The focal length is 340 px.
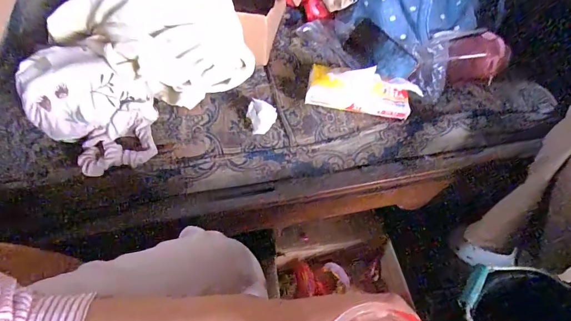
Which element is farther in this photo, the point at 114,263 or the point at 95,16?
the point at 95,16

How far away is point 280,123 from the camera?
0.575 metres

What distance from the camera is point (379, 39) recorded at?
67.1 centimetres

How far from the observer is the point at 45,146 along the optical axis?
50.2 cm

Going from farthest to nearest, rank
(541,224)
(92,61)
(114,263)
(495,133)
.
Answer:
(495,133)
(541,224)
(92,61)
(114,263)

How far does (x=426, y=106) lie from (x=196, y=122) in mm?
406

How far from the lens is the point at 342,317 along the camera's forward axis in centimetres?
22.0

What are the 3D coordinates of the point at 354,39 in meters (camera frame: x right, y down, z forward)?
(0.144, -0.254, 0.713)

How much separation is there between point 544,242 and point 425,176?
198 millimetres

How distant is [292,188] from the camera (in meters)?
0.553

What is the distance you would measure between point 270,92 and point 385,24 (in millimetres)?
279

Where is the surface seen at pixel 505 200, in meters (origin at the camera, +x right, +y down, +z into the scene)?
(0.372, 0.067, 0.573)

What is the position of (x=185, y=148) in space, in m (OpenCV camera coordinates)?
(-0.153, -0.018, 0.520)

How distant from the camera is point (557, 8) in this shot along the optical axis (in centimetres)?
65.7

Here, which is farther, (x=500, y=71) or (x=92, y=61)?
(x=500, y=71)

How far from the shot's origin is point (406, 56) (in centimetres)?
64.8

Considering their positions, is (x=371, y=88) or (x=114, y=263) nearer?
(x=114, y=263)

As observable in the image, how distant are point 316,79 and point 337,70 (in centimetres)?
4.4

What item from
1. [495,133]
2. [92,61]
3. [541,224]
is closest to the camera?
[92,61]

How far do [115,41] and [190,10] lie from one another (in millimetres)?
120

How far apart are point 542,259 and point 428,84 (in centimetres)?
34.1

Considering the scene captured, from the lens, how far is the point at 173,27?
1.678ft

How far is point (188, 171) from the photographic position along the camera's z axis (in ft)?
1.677
